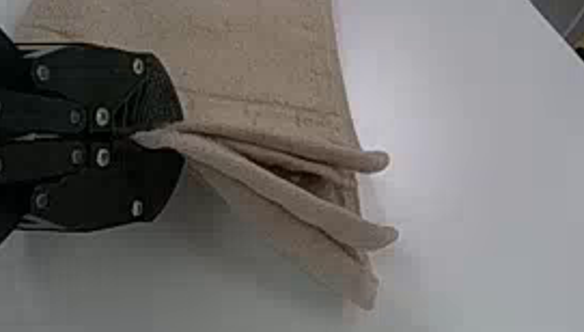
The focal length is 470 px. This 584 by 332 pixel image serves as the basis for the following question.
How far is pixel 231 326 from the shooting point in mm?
198

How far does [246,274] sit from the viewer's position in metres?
0.213

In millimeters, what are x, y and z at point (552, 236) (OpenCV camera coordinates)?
(162, 44, 278)

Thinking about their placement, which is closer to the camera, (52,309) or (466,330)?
(52,309)

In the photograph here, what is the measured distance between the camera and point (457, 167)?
294mm

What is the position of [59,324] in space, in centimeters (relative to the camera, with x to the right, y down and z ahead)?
(-8.5, 5.8, 18.4)

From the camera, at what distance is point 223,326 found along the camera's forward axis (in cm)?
19.8

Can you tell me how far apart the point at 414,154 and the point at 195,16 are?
0.163 m

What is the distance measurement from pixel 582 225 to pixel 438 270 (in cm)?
12.5

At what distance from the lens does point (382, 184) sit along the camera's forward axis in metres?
0.268

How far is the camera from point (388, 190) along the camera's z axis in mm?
266

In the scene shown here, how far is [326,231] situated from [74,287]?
10.4 centimetres

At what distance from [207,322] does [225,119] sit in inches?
4.02

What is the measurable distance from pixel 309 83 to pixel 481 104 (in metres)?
0.145

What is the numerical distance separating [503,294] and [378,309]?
0.248 feet

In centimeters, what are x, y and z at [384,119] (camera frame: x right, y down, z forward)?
(6.1, -3.1, 30.3)

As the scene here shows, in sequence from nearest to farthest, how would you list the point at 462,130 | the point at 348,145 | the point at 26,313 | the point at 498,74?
the point at 26,313
the point at 348,145
the point at 462,130
the point at 498,74

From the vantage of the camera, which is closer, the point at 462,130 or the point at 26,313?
the point at 26,313

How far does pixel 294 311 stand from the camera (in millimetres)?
207

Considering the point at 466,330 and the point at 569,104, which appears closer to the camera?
the point at 466,330

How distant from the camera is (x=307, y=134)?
0.259m

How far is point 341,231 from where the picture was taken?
0.712ft

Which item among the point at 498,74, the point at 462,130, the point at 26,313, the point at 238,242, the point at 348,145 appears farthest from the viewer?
the point at 498,74
